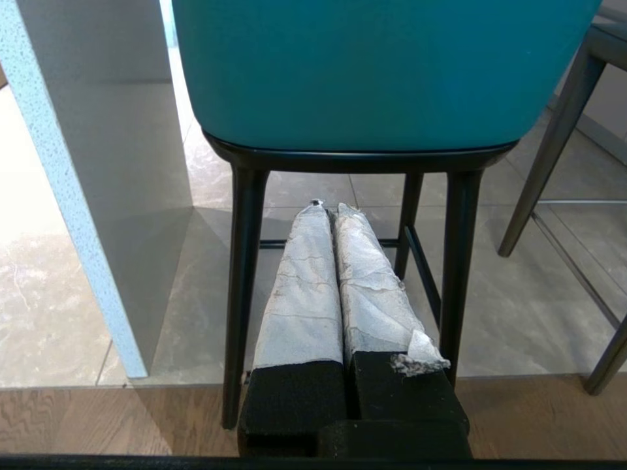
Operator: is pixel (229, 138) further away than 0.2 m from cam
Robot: Yes
